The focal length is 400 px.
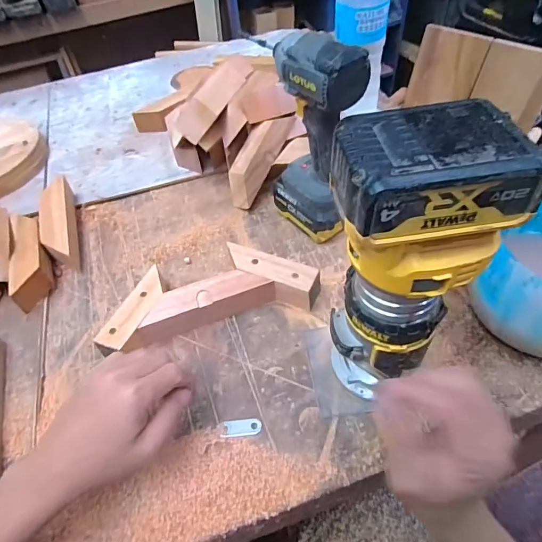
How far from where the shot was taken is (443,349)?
0.44 metres

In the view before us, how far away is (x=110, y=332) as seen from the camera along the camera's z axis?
446 millimetres

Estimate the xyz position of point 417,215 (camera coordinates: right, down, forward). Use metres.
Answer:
(0.082, -0.031, 0.224)

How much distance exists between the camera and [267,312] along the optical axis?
0.49 meters

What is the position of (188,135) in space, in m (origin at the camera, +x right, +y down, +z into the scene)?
(-0.120, -0.196, 0.579)

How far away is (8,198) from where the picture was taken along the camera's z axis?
64.4 centimetres

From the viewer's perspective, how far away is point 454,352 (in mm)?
442

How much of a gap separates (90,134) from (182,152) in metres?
0.26

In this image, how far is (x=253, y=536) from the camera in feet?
1.28

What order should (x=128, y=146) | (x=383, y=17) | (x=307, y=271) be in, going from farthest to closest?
1. (x=128, y=146)
2. (x=383, y=17)
3. (x=307, y=271)

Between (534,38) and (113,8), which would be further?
(113,8)

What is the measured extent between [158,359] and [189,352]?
102 millimetres

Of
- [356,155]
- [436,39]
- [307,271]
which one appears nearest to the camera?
[356,155]

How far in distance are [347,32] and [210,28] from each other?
147.4 cm

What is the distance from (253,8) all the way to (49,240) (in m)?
1.65

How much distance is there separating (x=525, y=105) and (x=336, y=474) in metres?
1.32

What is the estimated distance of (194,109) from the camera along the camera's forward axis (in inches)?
22.02

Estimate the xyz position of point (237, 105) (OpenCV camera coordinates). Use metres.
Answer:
(-0.049, -0.244, 0.588)

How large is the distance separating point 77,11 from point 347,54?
1855 millimetres

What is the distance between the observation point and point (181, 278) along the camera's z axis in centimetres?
54.0

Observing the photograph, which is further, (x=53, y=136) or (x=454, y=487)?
(x=53, y=136)

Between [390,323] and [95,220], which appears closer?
[390,323]

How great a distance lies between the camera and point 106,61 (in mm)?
1958
